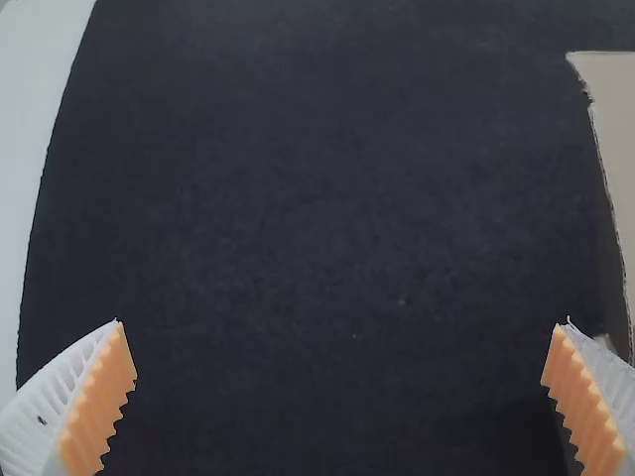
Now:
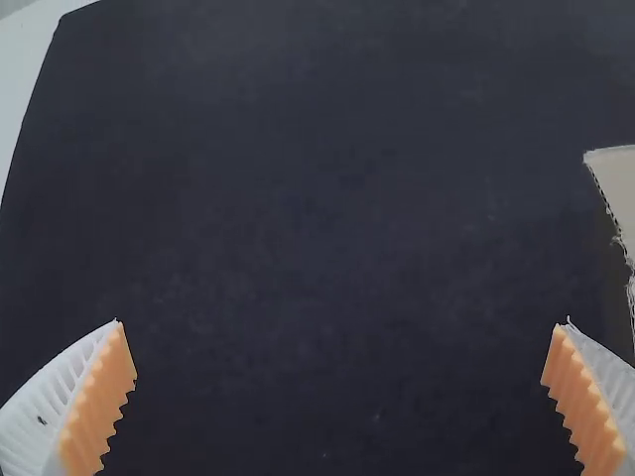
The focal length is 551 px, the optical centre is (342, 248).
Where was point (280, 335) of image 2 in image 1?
[316, 233]
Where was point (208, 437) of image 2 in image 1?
[248, 321]
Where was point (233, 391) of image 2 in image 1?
[272, 280]
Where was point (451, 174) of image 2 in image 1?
[468, 107]
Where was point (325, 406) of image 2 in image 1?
[355, 292]
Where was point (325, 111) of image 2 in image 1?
[358, 54]
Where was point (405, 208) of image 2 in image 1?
[427, 133]
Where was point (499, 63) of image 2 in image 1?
[512, 21]
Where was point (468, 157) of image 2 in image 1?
[483, 94]
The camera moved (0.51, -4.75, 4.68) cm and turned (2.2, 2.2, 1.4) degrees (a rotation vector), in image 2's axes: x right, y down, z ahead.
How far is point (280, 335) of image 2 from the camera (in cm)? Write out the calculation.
Match in image 1: (316, 233)
Lens distortion: small
Without the rotation = (316, 233) rotated by (-2.2, -2.2, -1.4) degrees = (295, 255)
Parallax in y = 255 - 335 = -80 px
Pixels from centre = 255 - 248 = 7 px
Depth = (focal length * move down - pixels from centre * move ahead) / parallax = (551 * (-4.75) - 7 * 4.68) / (-80) = (-2617.25 - 32.76) / (-80) = -2650.01 / (-80) = 33.1 cm
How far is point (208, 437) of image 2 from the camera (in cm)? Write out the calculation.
Match in image 1: (248, 321)
Lens distortion: too large to triangulate
Depth: about 29.0 cm
